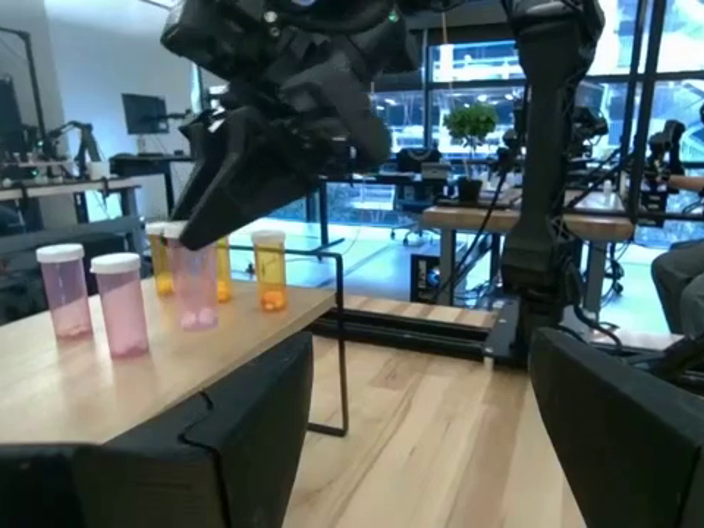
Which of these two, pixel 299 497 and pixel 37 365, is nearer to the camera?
pixel 37 365

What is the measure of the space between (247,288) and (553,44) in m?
0.401

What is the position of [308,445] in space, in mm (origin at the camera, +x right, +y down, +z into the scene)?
(-40, 171, 448)

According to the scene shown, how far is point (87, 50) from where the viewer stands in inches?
147.86

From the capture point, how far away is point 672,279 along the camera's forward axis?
181.7cm

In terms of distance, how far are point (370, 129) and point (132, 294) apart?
0.178m

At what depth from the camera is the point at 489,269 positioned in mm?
2690

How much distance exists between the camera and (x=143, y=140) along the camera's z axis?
150.58 inches

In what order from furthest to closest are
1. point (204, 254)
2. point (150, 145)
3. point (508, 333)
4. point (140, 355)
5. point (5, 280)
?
point (150, 145) → point (5, 280) → point (508, 333) → point (140, 355) → point (204, 254)

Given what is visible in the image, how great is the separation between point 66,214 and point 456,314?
11.506ft

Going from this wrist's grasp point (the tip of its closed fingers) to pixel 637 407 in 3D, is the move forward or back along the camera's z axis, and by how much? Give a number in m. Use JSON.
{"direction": "back", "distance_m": 0.043}

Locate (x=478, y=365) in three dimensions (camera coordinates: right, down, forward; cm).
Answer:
(16.0, 12.9, 59.0)

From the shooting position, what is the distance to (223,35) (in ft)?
0.823

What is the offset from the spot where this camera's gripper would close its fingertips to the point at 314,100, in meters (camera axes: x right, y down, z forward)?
(-0.033, -0.096, 0.113)

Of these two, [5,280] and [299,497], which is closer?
[299,497]

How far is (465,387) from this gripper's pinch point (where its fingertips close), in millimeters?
466

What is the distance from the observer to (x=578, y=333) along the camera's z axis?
0.602 m

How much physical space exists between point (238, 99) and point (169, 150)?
3.972m

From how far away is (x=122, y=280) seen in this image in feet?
0.948

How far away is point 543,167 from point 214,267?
15.75 inches

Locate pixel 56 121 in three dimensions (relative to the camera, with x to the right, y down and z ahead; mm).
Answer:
(-2218, -1075, 3672)

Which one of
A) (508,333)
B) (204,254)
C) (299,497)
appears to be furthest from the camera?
(508,333)

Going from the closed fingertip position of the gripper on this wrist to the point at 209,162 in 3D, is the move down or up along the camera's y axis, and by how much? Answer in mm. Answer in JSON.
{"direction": "up", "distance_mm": 80}

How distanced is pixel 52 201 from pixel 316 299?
3.670m

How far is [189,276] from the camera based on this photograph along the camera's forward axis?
275 millimetres

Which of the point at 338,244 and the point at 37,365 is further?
the point at 338,244

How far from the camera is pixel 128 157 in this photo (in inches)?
144.14
